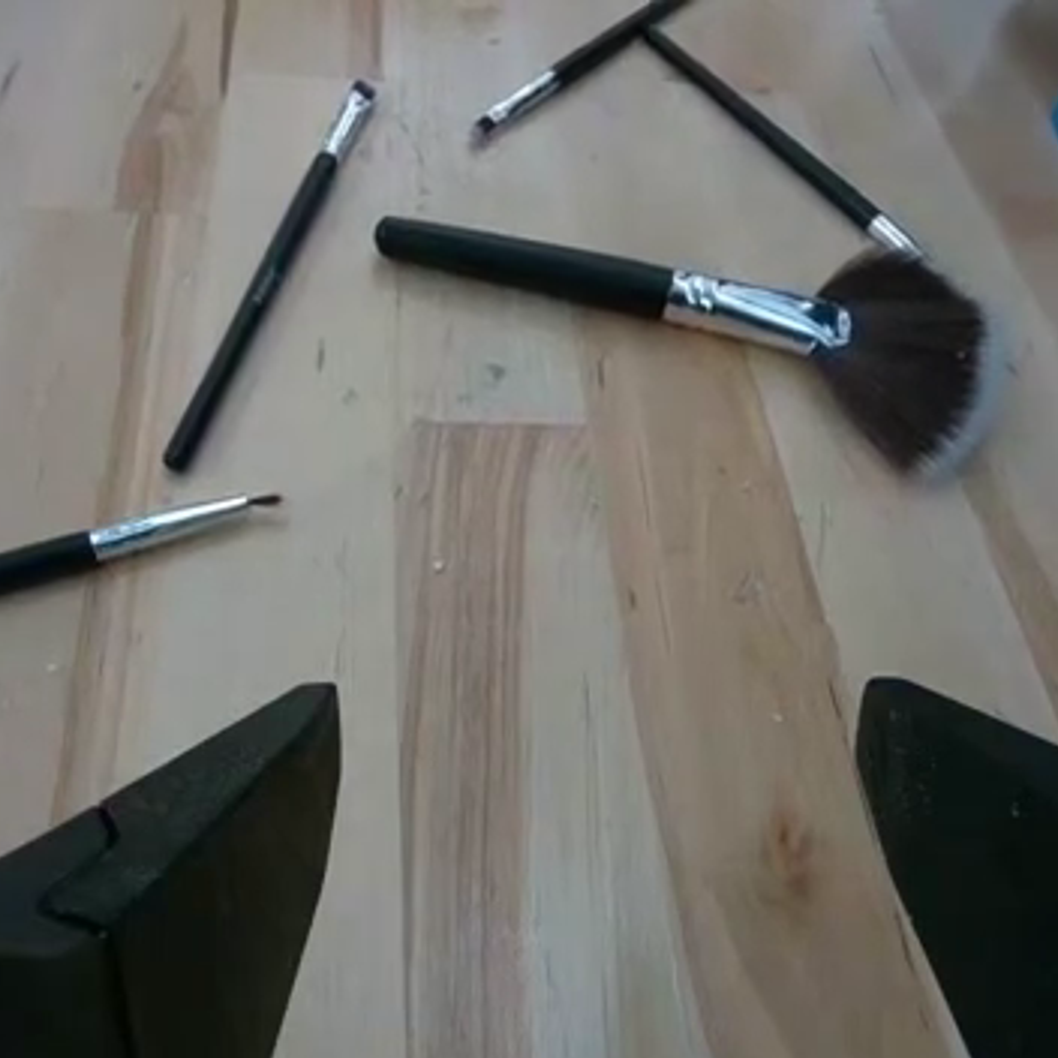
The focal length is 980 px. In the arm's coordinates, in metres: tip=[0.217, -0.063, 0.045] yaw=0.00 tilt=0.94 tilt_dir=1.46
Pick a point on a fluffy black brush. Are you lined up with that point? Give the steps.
Fluffy black brush: pixel (897, 335)
Going straight down, the gripper lands at: (524, 866)
Error right in the image ~ 0.086 m
Error up in the image ~ 0.123 m
Image right, in the arm's axes = (cos(yaw), sin(yaw)) = (cos(0.00), sin(0.00)) = (1.000, 0.000)
Image up, in the arm's axes = (-sin(yaw), cos(yaw)) = (0.000, 1.000)
Move = error right * image right + error up * image up = 0.086 * (1.000, 0.000) + 0.123 * (0.000, 1.000) = (0.086, 0.123) m
Goal = tip + move = (0.217, -0.063) + (0.086, 0.123) = (0.303, 0.060) m
Length of the move = sqrt(0.086**2 + 0.123**2) = 0.150 m
Lined up (within 0.02 m)? 0.150 >= 0.02, so no
